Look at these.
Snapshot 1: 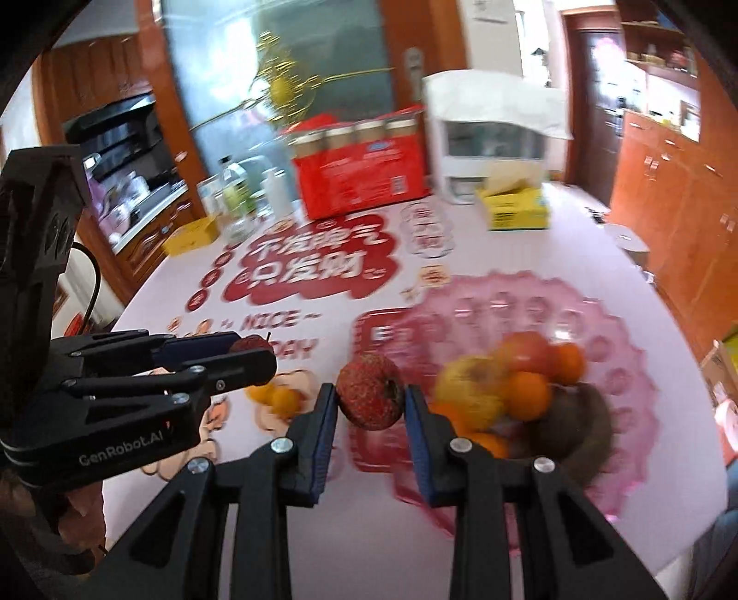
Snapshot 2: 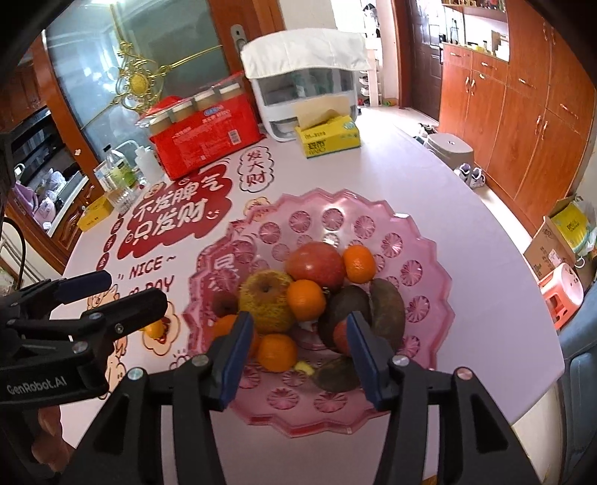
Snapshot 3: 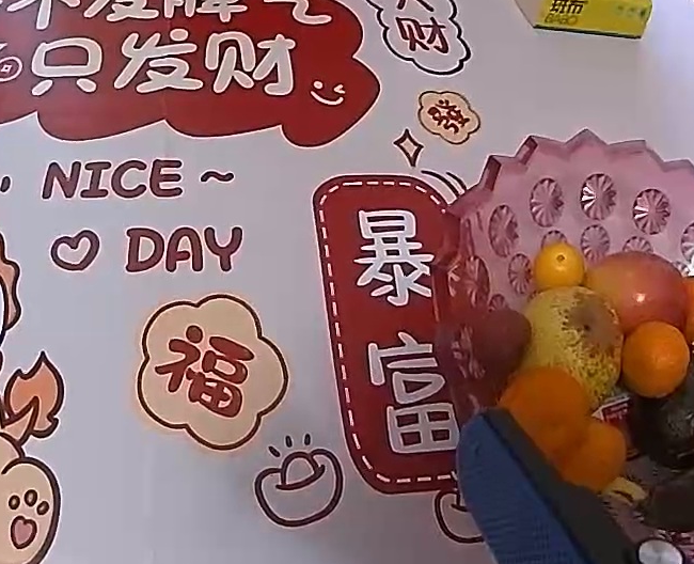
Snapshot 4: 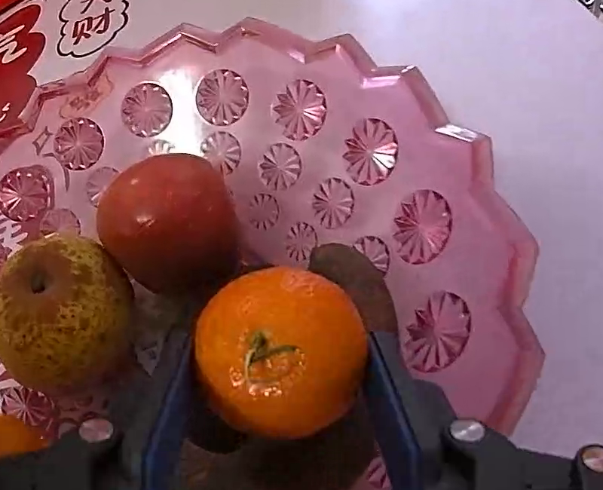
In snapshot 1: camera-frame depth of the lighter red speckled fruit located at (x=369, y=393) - 11.2 cm
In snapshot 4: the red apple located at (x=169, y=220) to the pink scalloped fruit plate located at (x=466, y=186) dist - 11.4 cm
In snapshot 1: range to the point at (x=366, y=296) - 40.4 cm
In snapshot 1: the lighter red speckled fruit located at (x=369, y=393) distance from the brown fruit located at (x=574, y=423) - 18.8 cm
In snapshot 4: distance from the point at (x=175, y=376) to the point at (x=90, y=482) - 3.7 cm
